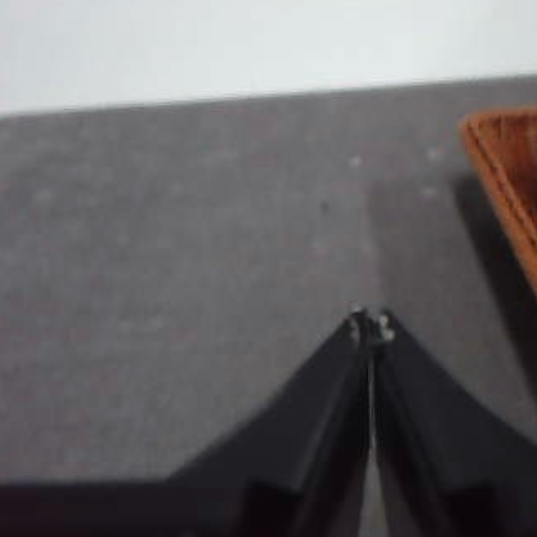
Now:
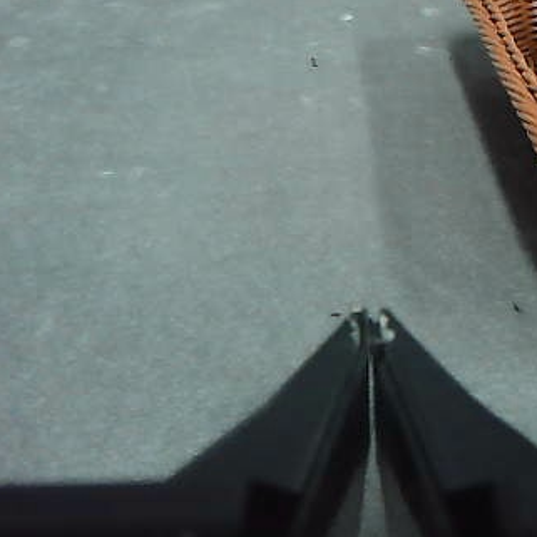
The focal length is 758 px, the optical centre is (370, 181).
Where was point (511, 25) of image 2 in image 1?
[510, 173]
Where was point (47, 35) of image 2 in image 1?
[71, 188]
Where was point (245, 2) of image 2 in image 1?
[258, 149]
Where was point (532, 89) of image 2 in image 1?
[532, 238]
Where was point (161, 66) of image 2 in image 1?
[179, 215]
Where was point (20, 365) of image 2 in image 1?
hidden
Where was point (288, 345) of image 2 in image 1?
hidden
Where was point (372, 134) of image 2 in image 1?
[382, 279]
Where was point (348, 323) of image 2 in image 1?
on the gripper
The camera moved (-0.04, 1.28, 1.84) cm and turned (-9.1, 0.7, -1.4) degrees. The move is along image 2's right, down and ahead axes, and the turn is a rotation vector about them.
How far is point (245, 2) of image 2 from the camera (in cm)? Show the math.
Match in image 1: (258, 149)
Lens distortion: small
Without the rotation = (258, 149) rotated by (9.1, -0.7, 1.4) degrees = (248, 23)
Disparity in y = 23 - 2 = 21 px
Pixels from centre = 23 - 181 = -158 px
Depth = (focal length * move down - pixels from centre * move ahead) / disparity = (758 * 1.28 - (-158) * 1.84) / 21 = (970.24 - (-290.72)) / 21 = 1260.96 / 21 = 60.0 cm
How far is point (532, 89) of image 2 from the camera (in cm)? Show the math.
Match in image 1: (532, 238)
Lens distortion: small
Without the rotation = (532, 238) rotated by (9.1, -0.7, 1.4) degrees = (522, 121)
Disparity in y = 121 - 89 = 32 px
Pixels from centre = 121 - 181 = -60 px
Depth = (focal length * move down - pixels from centre * move ahead) / disparity = (758 * 1.28 - (-60) * 1.84) / 32 = (970.24 - (-110.4)) / 32 = 1080.64 / 32 = 33.8 cm
